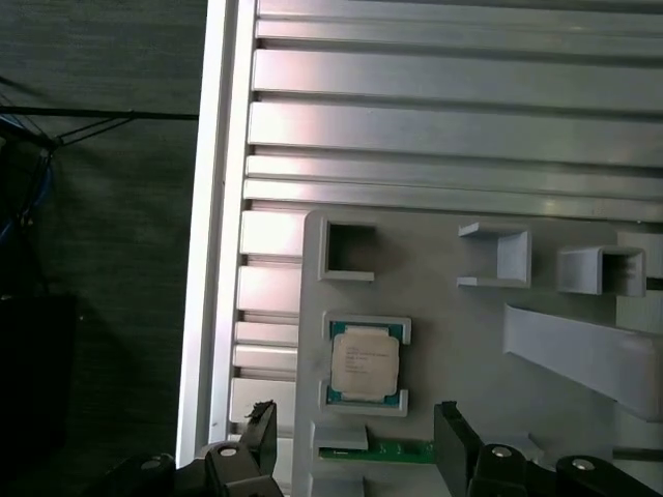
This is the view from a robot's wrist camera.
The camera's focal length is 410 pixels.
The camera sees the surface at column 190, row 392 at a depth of 290 millimetres.
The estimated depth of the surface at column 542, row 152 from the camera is 291 millimetres.
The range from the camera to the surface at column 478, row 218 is 285 millimetres.
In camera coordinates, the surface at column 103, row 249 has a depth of 1149 millimetres.
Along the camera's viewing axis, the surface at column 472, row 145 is 293 millimetres out.
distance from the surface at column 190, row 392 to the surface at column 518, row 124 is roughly 302 millimetres
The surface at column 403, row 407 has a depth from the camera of 267 millimetres.
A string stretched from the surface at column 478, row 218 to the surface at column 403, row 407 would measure 137 millimetres.
